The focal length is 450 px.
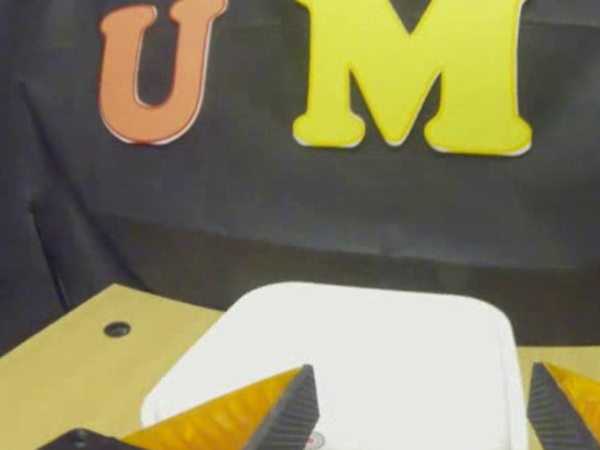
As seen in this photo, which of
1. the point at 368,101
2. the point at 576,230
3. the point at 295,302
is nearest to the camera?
the point at 295,302

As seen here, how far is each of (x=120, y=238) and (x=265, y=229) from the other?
366mm

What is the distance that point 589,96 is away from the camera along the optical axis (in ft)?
1.458

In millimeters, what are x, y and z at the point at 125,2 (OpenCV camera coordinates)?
(-386, -468, 712)

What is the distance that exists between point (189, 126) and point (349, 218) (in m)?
0.328

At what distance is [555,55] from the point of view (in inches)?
17.78

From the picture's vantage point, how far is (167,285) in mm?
852

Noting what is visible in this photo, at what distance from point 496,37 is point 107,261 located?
89.9cm

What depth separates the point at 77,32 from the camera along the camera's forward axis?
29.98 inches

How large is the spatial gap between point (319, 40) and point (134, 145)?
16.28 inches

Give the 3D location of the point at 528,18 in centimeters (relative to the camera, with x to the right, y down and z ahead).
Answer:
(28.5, -31.0, 45.4)

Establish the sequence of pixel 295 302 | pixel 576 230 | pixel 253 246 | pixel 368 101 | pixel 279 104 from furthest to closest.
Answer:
pixel 253 246
pixel 279 104
pixel 368 101
pixel 576 230
pixel 295 302

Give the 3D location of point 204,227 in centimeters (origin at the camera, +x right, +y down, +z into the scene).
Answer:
(-17.0, 0.8, 75.5)

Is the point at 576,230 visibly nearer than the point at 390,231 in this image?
Yes

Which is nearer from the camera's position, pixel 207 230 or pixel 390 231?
pixel 390 231

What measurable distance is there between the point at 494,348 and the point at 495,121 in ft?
1.255

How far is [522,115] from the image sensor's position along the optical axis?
0.495 metres

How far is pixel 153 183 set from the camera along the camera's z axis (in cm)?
77.9

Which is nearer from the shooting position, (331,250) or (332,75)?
(332,75)

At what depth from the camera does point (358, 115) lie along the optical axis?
23.34 inches

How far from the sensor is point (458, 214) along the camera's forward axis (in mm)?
568

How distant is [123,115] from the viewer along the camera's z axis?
77.2 cm

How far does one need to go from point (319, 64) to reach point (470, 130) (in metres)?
0.246
